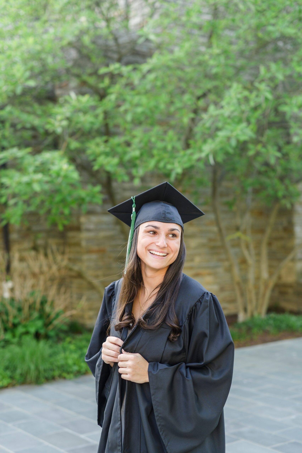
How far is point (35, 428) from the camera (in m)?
4.043
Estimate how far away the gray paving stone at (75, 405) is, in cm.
453.5
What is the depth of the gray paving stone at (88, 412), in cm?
433.6
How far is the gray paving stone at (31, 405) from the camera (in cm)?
455.1
